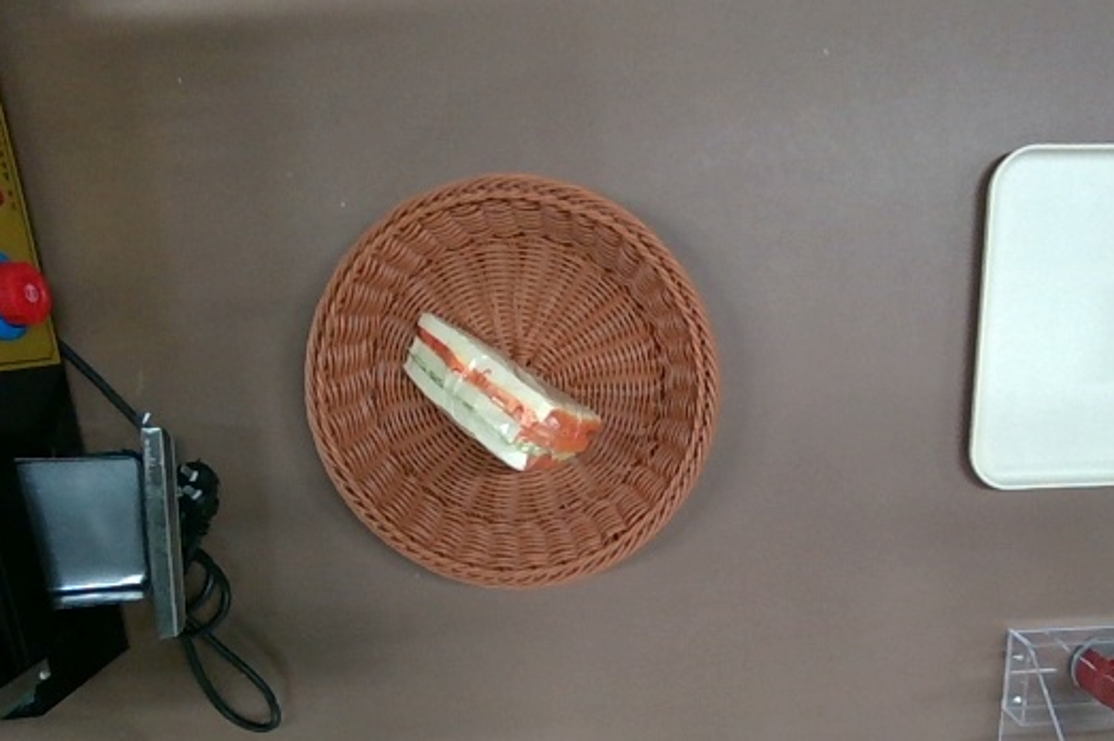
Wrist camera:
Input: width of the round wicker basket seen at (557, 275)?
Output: 291 millimeters.
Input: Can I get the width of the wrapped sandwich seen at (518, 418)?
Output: 55 millimeters.
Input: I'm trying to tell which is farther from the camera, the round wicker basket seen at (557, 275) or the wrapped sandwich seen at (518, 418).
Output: The round wicker basket.
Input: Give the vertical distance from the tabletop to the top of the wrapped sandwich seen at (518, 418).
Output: 130 millimeters.
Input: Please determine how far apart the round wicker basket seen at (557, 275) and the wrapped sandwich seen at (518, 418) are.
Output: 141 millimeters.
